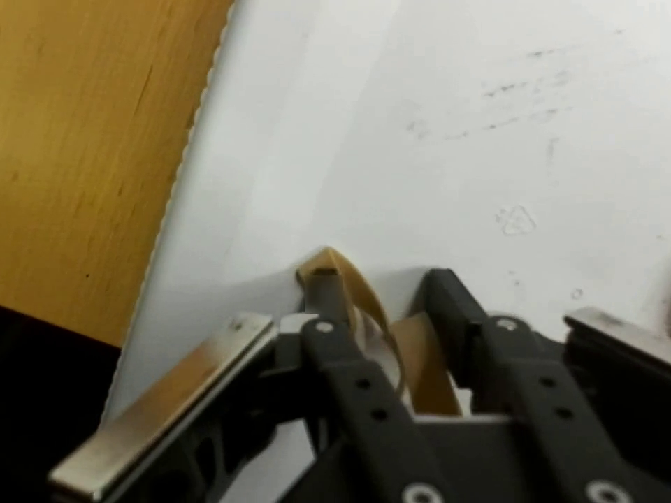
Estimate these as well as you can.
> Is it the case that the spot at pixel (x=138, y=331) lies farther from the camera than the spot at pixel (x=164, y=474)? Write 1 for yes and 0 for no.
1
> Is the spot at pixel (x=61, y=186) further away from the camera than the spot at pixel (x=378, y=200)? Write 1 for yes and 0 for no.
1
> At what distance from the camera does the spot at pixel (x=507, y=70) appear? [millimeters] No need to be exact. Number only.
151
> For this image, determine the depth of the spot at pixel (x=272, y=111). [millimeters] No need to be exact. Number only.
147
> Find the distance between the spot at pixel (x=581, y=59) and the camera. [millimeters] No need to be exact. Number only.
151
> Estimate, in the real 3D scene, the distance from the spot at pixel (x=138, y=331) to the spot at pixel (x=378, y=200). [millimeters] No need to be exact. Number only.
90
